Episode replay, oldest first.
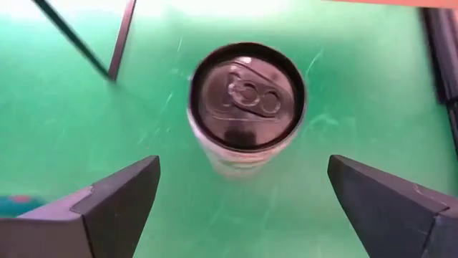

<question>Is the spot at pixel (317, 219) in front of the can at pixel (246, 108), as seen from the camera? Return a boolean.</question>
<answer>false</answer>
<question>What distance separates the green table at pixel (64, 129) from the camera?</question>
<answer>Estimated at 26.2cm.</answer>
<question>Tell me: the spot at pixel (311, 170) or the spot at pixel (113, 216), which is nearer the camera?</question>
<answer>Should be the spot at pixel (113, 216).</answer>
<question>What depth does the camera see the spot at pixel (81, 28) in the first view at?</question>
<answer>I'd say 30.2cm.</answer>
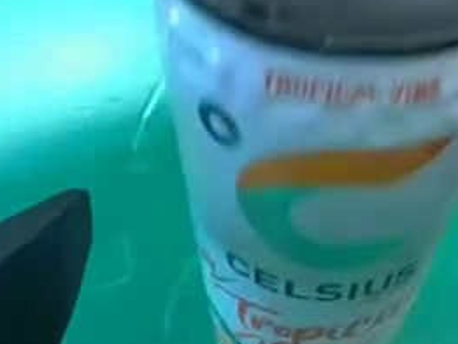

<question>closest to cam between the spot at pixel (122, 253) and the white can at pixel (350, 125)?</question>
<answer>The closer one is the white can at pixel (350, 125).</answer>
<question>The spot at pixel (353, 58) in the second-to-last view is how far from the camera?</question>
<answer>28.8cm from the camera.</answer>
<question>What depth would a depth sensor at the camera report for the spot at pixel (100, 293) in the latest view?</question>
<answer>Roughly 21.4cm from the viewpoint.</answer>
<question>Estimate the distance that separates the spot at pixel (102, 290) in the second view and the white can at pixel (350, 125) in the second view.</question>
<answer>About 16.0cm, straight-line.</answer>
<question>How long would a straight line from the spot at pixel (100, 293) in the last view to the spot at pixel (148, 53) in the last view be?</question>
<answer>Just about 12.8cm.</answer>
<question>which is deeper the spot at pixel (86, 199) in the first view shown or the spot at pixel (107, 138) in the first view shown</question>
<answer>The farther one is the spot at pixel (107, 138) in the first view shown.</answer>
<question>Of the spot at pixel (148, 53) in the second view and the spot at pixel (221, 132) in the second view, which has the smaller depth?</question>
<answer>That would be the spot at pixel (221, 132) in the second view.</answer>
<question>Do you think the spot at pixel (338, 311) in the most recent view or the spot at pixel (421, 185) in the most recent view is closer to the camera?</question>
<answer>The spot at pixel (421, 185) in the most recent view, by the look of it.</answer>
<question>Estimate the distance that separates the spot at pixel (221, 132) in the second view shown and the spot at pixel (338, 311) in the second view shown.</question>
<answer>They're about 5.2cm apart.</answer>
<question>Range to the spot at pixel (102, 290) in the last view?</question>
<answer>Estimated at 21.4cm.</answer>
